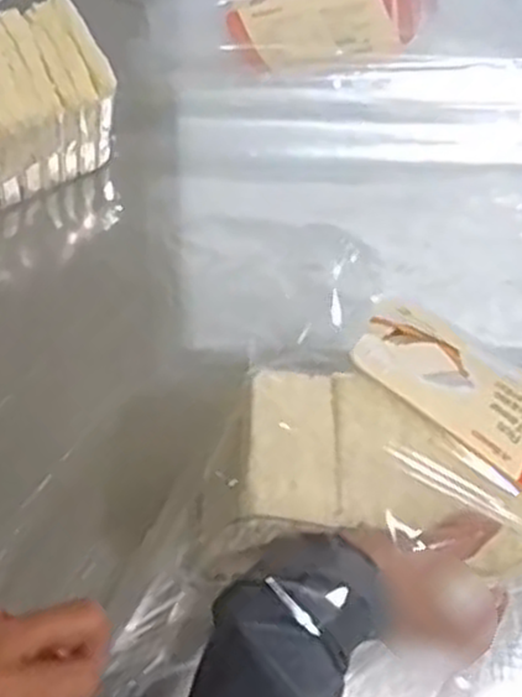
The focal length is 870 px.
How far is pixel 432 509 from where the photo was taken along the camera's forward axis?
1.587 feet

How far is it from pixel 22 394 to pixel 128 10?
1.107ft

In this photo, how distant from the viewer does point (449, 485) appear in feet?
1.611

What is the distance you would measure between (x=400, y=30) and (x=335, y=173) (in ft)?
0.491

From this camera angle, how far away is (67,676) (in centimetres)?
35.1

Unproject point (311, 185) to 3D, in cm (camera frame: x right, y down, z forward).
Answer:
(3.6, -12.5, 69.3)

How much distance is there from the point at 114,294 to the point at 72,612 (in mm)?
332

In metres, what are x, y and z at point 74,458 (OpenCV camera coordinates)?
(-0.131, 0.077, 0.598)

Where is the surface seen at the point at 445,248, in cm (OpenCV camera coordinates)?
(13.6, -7.4, 68.3)

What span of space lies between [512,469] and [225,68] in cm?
39.4

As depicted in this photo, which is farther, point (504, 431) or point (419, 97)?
point (419, 97)

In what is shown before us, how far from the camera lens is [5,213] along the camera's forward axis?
0.665 m

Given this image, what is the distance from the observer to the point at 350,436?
48.9cm

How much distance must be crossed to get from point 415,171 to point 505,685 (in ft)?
1.235

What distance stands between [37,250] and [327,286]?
0.223 m

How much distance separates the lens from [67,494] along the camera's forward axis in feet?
1.934

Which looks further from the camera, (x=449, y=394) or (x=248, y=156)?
(x=248, y=156)

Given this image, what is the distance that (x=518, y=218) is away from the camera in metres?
0.697

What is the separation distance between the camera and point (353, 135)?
704 millimetres

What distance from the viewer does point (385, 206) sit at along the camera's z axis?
0.690 meters

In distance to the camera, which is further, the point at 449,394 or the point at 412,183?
the point at 412,183

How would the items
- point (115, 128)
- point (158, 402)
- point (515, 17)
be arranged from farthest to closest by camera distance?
point (515, 17) → point (115, 128) → point (158, 402)

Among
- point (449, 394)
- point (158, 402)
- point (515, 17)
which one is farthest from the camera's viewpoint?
point (515, 17)
